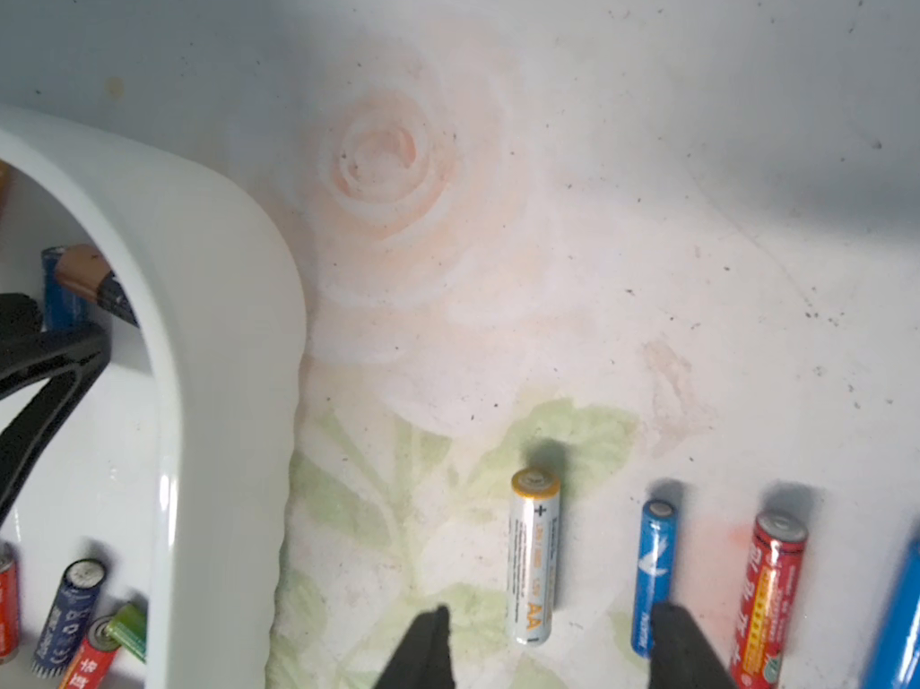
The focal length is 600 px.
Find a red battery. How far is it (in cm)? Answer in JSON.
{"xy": [781, 536], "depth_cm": 16.0}
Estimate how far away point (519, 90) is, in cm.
15.9
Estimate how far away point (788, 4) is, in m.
0.142
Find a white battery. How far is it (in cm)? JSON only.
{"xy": [536, 487], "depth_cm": 17.4}
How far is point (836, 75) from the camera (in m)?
0.143
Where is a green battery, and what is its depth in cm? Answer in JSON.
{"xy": [129, 618], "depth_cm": 22.3}
